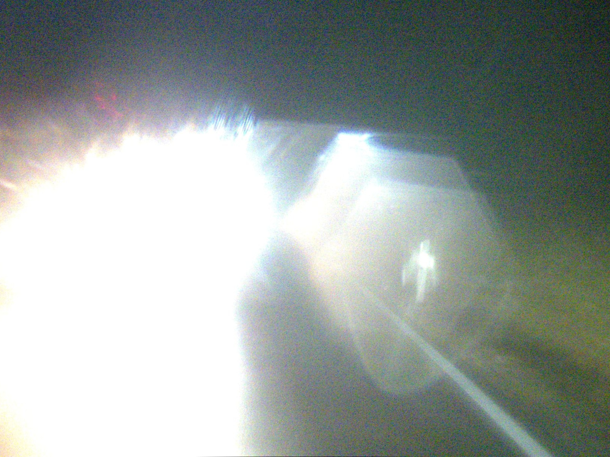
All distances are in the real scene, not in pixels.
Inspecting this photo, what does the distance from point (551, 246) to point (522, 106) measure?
11.4 meters

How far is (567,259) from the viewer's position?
21.3 metres

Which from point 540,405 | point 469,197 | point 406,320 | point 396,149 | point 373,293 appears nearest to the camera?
point 540,405

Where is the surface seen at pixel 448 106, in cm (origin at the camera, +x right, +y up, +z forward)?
(524, 446, 4784)

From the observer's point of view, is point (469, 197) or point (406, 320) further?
point (469, 197)

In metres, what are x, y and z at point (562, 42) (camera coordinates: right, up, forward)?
(5.62, 4.03, 28.45)

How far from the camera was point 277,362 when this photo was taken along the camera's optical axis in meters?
12.5

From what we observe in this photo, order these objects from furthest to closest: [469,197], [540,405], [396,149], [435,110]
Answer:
[396,149] > [435,110] > [469,197] > [540,405]

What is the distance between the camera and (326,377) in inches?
451

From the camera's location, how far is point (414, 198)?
1879 inches

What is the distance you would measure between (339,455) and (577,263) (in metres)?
13.0

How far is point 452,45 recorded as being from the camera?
1713 inches

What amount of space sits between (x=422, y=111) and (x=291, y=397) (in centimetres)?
3969

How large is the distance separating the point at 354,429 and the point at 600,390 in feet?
10.8

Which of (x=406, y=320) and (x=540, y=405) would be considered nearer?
(x=540, y=405)

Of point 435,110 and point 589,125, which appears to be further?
point 435,110

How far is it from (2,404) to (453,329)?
7261 mm

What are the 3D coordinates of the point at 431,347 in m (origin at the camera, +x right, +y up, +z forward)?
(1.38, -1.29, 14.22)

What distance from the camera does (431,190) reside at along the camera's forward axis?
46.7m

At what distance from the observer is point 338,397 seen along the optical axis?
10.4 m

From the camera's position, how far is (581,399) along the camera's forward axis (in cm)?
1037

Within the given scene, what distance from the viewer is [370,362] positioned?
43.3ft

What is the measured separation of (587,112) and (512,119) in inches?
256
